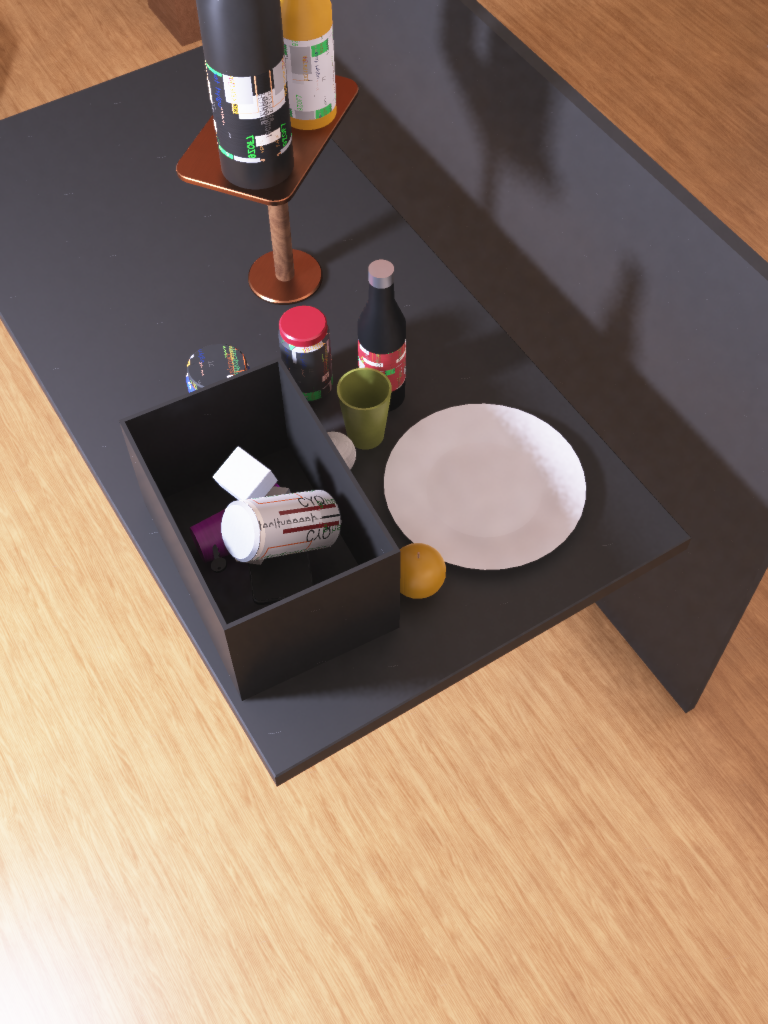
**Question:** Depth reading at the block at column 245, row 476?
[A] 0.8 m [B] 1.3 m [C] 2.1 m [D] 3.4 m
**Answer:** [B]

**Question:** Report the depth value at the surface at column 482, row 493.
[A] 0.8 m [B] 1.5 m
**Answer:** [B]

**Question:** Say the depth of the plate at column 485, row 486.
[A] 0.5 m [B] 0.8 m [C] 1.5 m [D] 0.3 m
**Answer:** [C]

**Question:** Estimate the true distance between the surface at column 482, row 493 and the jar at column 307, row 350.
[A] 0.3 m [B] 0.6 m
**Answer:** [A]

**Question:** Find the depth of the cup at column 364, row 394.
[A] 3.1 m [B] 1.5 m
**Answer:** [B]

**Question:** Checking: how far is the surface at column 409, row 720 from my camera right now?
[A] 4.4 m [B] 0.5 m [C] 1.0 m [D] 2.1 m
**Answer:** [D]

